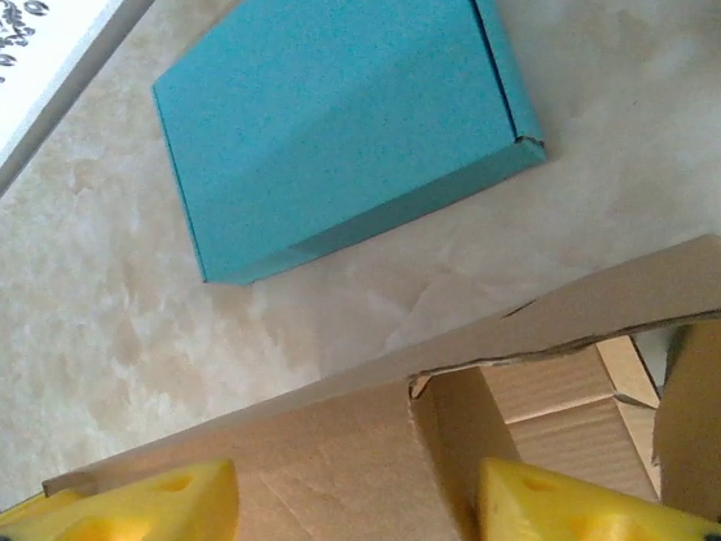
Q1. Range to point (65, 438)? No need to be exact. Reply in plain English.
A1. Measured from the camera, point (65, 438) is 0.47m away.

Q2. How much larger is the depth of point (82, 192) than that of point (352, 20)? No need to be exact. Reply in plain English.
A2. Point (82, 192) is more remote from the camera than point (352, 20) by 0.19m.

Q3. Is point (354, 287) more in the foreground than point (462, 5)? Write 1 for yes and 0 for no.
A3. 0

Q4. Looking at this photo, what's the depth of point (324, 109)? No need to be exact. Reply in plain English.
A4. In camera coordinates, point (324, 109) has a depth of 0.24m.

